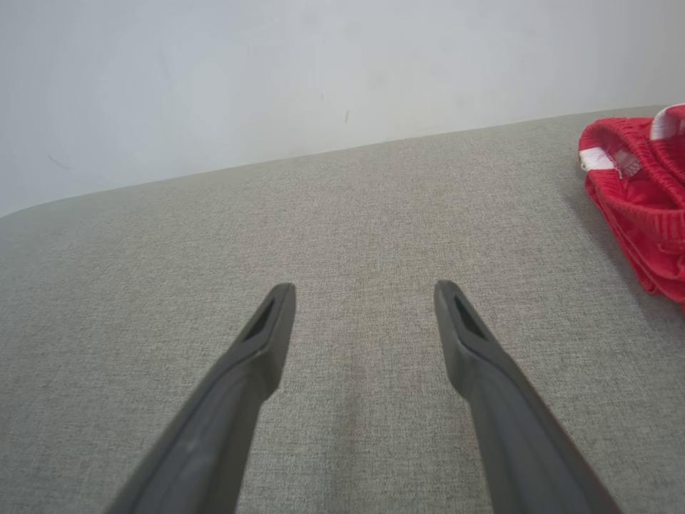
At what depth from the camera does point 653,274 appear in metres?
0.138

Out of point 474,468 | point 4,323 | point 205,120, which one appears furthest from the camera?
point 205,120

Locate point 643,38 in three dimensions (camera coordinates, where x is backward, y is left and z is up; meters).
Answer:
(-0.382, -0.370, 0.270)

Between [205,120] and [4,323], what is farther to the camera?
[205,120]

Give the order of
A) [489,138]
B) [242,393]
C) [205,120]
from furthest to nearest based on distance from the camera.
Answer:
[205,120] > [489,138] > [242,393]

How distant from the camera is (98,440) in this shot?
0.171m

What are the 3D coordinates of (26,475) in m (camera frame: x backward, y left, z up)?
(-0.169, 0.148, -0.103)

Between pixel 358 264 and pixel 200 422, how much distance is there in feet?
0.489

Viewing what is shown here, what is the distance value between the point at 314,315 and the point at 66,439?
132 mm

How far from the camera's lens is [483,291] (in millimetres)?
177

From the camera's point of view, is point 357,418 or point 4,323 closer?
point 357,418

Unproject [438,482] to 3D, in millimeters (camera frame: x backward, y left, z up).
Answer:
(-124, -35, -82)

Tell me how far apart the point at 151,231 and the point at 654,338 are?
0.323 meters

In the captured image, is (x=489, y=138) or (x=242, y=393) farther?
(x=489, y=138)

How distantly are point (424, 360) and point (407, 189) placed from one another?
0.147 metres

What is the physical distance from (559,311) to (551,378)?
0.035 metres

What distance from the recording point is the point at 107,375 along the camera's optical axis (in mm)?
196

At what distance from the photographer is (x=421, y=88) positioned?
1.569 feet

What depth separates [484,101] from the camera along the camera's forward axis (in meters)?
0.471

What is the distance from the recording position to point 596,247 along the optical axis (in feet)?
0.591

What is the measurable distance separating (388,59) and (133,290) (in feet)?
1.368

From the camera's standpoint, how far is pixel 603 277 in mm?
165

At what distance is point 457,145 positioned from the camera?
0.313 metres
